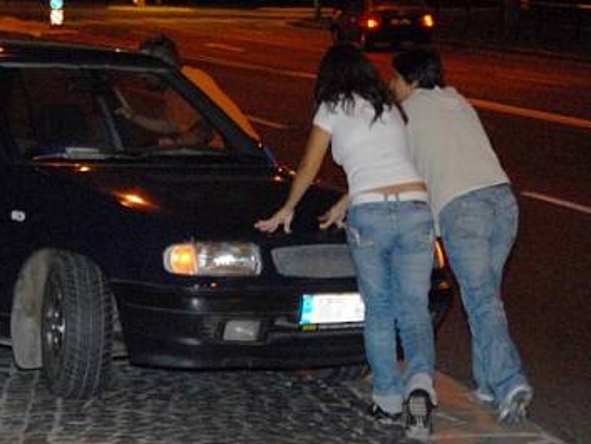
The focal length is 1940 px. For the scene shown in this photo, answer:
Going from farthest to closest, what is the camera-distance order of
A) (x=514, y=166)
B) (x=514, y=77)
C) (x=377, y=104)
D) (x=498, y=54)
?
(x=498, y=54) > (x=514, y=77) > (x=514, y=166) > (x=377, y=104)

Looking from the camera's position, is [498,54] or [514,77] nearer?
[514,77]

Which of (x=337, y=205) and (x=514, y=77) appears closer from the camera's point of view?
(x=337, y=205)

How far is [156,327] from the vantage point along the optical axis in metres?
7.89

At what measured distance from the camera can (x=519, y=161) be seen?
1918cm

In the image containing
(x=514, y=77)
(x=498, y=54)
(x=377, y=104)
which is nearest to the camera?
(x=377, y=104)

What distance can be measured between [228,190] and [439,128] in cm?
100

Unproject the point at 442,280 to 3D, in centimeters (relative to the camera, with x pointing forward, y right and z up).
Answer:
(846, 64, -25)

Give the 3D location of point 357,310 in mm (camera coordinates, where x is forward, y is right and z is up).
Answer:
(8222, 261, -375)

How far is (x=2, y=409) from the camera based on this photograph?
821 centimetres

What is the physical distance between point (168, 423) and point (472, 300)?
4.54 feet

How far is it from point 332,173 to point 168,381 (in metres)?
8.67

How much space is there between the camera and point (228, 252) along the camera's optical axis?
7.94 metres

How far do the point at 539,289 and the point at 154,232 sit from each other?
4.55 meters

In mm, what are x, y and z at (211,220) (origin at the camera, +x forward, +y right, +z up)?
(8041, -347, 7)

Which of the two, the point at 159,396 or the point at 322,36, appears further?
the point at 322,36

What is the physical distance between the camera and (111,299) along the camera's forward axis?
804 cm

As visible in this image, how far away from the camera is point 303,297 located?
804 centimetres

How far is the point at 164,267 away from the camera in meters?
7.86

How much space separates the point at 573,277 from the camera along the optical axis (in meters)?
12.4

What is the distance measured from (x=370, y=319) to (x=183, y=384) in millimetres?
1352

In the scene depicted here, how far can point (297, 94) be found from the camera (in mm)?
27747

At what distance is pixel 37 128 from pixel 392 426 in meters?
2.19
